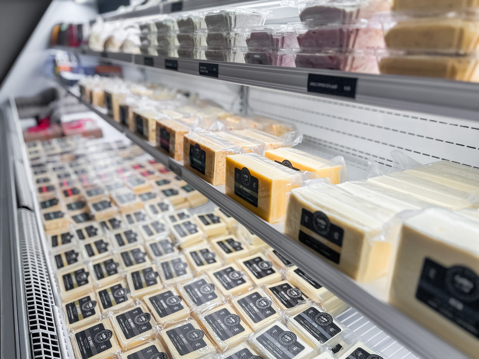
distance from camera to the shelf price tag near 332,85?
54.0 cm
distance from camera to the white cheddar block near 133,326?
88.9 cm
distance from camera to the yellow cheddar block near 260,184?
66.4 cm
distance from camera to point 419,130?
86.5 cm
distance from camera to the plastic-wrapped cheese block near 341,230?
53.3 cm
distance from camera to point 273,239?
63.5 cm
